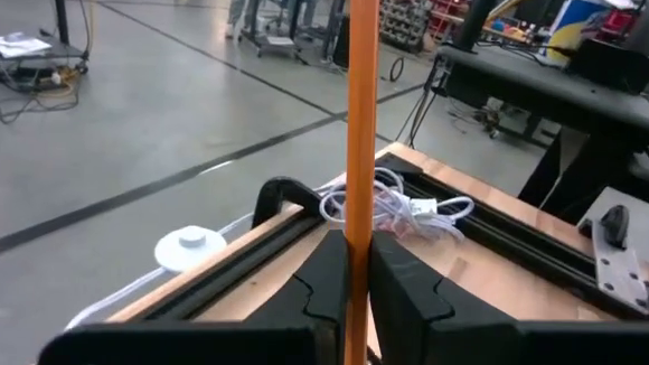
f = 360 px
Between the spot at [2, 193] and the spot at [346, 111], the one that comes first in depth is the spot at [2, 193].
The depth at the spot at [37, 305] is 108 cm.
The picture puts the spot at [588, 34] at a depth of 90 cm.
